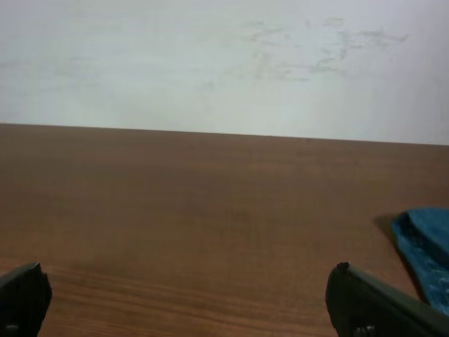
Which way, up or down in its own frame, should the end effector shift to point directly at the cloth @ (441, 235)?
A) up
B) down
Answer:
B) down
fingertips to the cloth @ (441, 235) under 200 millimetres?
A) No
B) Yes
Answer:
A) No
